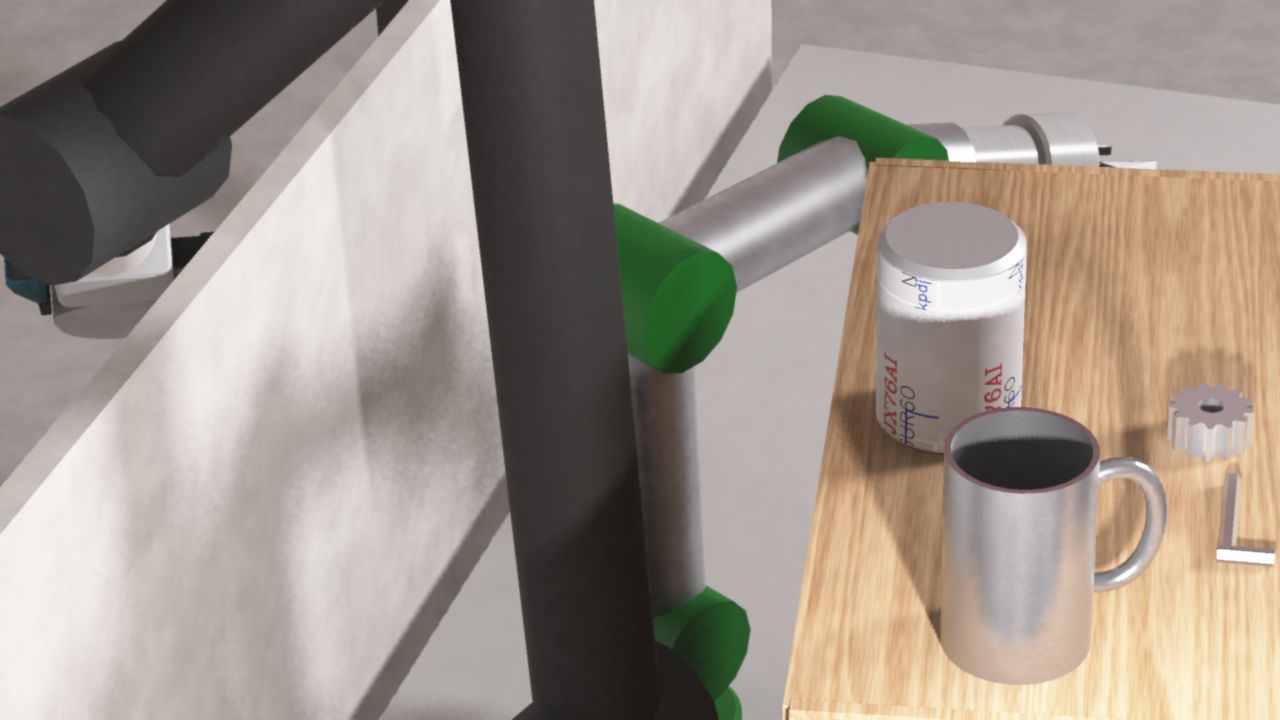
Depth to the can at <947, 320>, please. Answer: 1.75 meters.
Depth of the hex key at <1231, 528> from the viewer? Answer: 1.72 meters.
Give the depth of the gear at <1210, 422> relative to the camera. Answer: 1.78 meters.
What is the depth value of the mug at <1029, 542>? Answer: 1.59 meters.
